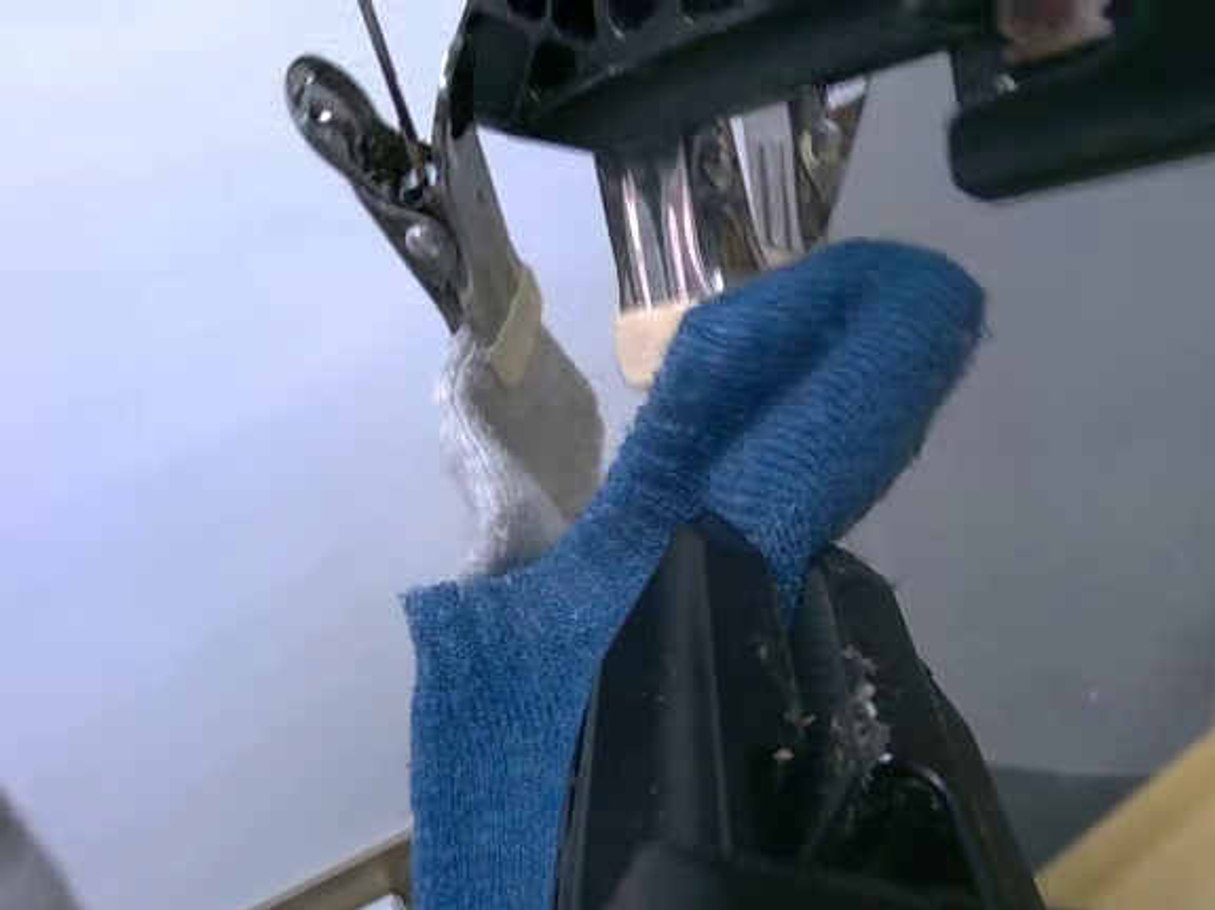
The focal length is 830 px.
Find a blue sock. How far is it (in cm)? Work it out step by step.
Position in the image: (799, 389)
Edge pixels: (412, 892), (854, 243)
Size in pixels = sqrt((854 - 412)**2 + (892 - 243)**2) = 785 px
Physical size ~ 9.9 cm
Depth = focal length * physical size / size in pixels = 830 * 9.9 / 785 = 10.5 cm
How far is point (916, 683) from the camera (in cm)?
7.2
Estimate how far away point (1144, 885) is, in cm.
24.0
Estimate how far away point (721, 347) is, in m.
0.099
